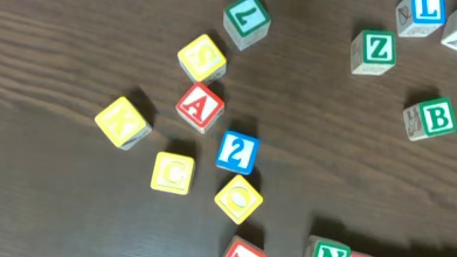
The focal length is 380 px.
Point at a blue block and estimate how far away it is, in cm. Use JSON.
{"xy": [240, 146], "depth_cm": 30.9}
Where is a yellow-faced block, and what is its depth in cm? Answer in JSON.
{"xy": [236, 199], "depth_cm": 30.7}
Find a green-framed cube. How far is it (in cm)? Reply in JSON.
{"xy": [247, 21], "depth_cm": 31.6}
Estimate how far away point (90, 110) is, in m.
0.330
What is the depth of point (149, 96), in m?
0.335
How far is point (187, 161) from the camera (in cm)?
30.5
